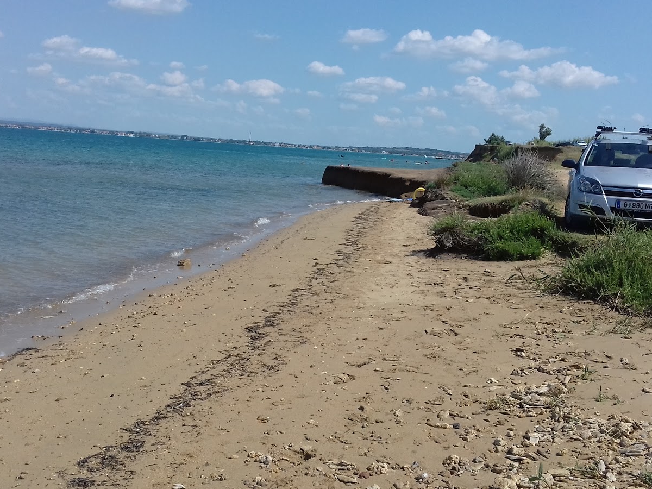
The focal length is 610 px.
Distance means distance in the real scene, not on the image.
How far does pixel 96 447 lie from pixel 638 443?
11.6 ft

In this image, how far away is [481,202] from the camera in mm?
14338

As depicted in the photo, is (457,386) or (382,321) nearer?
(457,386)

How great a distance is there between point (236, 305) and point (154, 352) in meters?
1.79

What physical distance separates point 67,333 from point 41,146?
64.8 meters

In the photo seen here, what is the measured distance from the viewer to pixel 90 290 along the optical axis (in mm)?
9375

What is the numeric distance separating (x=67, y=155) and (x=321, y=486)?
53.5 metres

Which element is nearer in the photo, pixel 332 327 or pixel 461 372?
pixel 461 372

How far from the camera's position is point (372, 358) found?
213 inches

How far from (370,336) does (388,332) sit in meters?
0.21

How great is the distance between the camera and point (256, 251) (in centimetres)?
1298

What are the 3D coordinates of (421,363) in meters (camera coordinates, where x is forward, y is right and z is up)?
(5.20, 0.81, -1.01)

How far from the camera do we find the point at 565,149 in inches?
1154

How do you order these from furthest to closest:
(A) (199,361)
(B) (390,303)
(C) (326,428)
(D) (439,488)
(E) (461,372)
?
(B) (390,303) → (A) (199,361) → (E) (461,372) → (C) (326,428) → (D) (439,488)

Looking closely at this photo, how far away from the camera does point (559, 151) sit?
96.0 ft

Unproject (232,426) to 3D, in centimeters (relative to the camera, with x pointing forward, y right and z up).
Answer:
(433, -67, -129)

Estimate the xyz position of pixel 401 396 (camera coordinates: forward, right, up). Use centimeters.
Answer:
(459, 56, -114)

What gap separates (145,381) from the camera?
18.2ft

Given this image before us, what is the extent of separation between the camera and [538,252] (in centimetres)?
879

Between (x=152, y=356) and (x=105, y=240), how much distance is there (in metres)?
7.78

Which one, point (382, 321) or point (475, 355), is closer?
point (475, 355)

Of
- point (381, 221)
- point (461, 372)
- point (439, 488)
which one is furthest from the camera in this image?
point (381, 221)

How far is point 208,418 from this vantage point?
4515 mm
